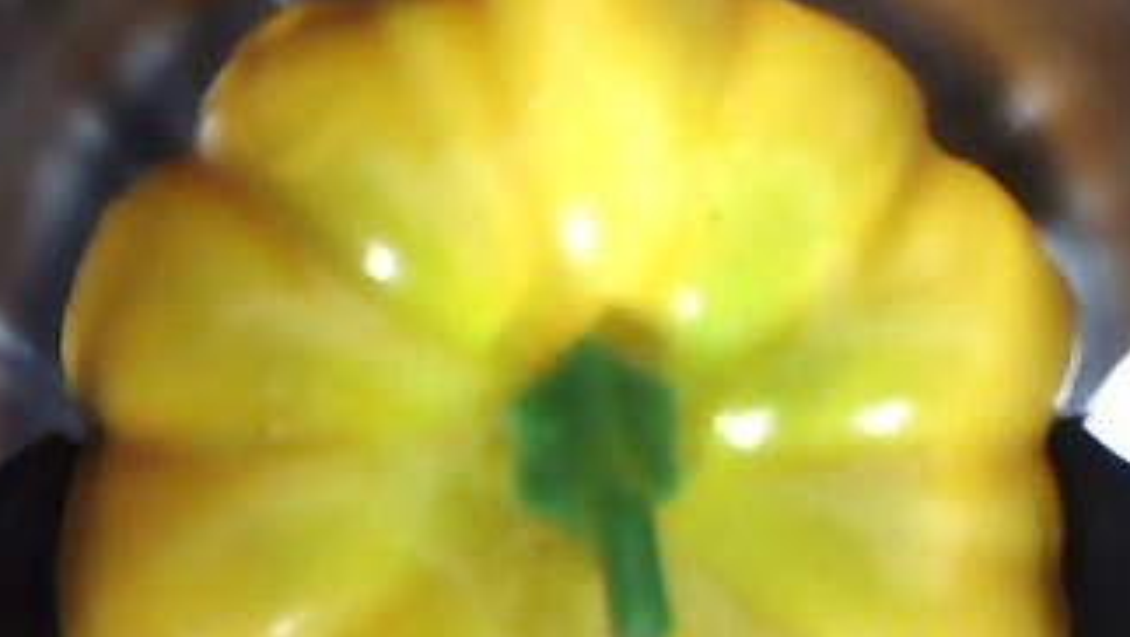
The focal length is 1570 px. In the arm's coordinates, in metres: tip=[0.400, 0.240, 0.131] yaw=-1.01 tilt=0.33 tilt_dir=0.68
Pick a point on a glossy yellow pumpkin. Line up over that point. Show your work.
Glossy yellow pumpkin: pixel (571, 418)
Spot straight below the gripper: (569, 482)
Gap right in the picture ≈ 0.002 m
Gap up in the picture ≈ 0.012 m
Picture right, in the arm's axes = (cos(yaw), sin(yaw)) = (cos(-1.01), sin(-1.01)) = (0.532, -0.847)
Picture up, in the arm's axes = (-sin(yaw), cos(yaw)) = (0.847, 0.532)
Move = gap right × picture right + gap up × picture up = 0.002 × (0.532, -0.847) + 0.012 × (0.847, 0.532) = (0.011, 0.005) m
New position = tip + move = (0.400, 0.240) + (0.011, 0.005) = (0.411, 0.245) m
Length of the move = √(0.011² + 0.005²) = 0.012 m
Lined up already (within 0.02 m)? 0.012 < 0.02, so yes
